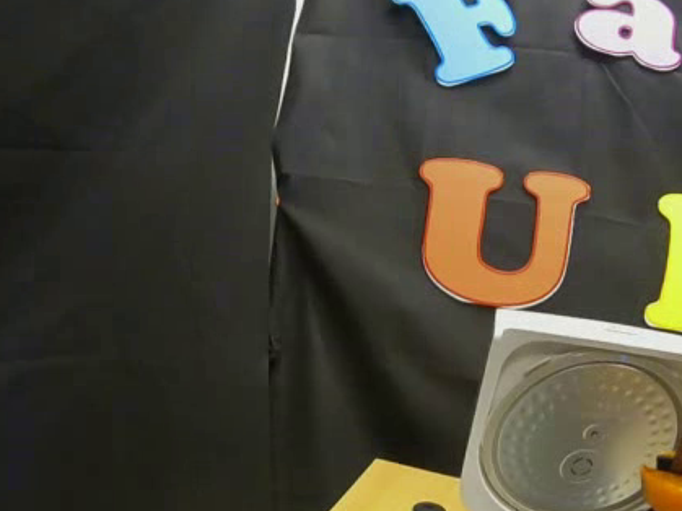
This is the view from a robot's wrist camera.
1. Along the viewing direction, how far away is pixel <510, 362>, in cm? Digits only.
38.1
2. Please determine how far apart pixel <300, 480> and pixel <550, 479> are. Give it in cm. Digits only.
70.1
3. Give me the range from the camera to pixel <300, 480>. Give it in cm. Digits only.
96.6
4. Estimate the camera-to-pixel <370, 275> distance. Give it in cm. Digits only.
94.7
